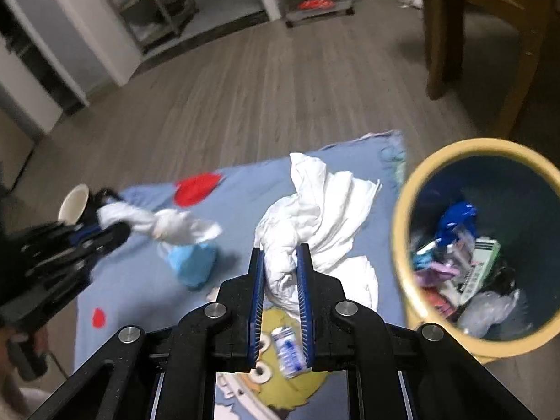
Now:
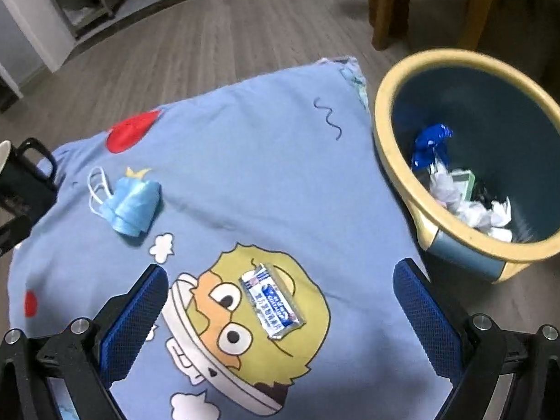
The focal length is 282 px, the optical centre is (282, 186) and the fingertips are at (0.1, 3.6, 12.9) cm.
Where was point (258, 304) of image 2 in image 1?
[280, 352]
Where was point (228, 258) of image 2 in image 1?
[265, 313]
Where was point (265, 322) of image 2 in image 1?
[283, 365]
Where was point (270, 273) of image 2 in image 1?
[293, 332]
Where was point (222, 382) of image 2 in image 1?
[246, 400]
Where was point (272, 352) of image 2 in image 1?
[284, 386]
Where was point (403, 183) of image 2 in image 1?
[403, 282]
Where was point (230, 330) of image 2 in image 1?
[258, 365]
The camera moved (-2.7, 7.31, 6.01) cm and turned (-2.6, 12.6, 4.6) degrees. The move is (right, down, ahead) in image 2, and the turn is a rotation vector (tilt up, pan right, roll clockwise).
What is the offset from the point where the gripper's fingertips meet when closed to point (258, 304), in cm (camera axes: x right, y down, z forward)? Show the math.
Match in image 1: (280, 352)
Lens distortion: too large to triangulate
Depth ≈ 19.9 cm
Right of the camera ≈ -1.8 cm
Down from the camera ≈ 8.9 cm
From the fingertips = (right, down, depth) - fingertips = (-1.8, 8.9, 19.9) - (0.1, 3.6, 12.9) = (-1.9, 5.3, 7.0) cm
Would the fingertips close on that exact spot? no
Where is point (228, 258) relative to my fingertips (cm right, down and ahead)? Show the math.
Match in image 1: (265, 313)
Lens distortion: too large to triangulate
Depth ≈ 23.4 cm
Right of the camera ≈ -4.6 cm
Down from the camera ≈ 6.2 cm
From the fingertips = (right, down, depth) - fingertips = (-4.6, 6.2, 23.4) - (0.1, 3.6, 12.9) = (-4.7, 2.6, 10.5) cm
Would the fingertips close on that exact spot? no
